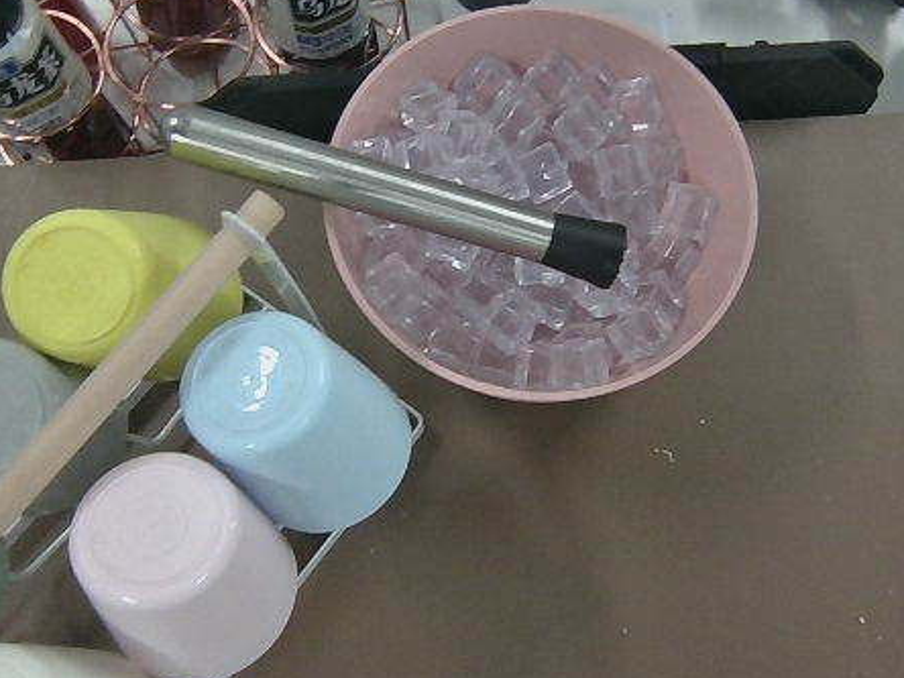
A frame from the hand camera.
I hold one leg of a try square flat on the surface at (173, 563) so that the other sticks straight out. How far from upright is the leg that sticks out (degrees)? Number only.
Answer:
7
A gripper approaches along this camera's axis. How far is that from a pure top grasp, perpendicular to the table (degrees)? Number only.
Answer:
17
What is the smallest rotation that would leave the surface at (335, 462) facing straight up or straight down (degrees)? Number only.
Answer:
69
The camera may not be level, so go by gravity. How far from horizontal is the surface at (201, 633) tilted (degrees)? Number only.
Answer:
69
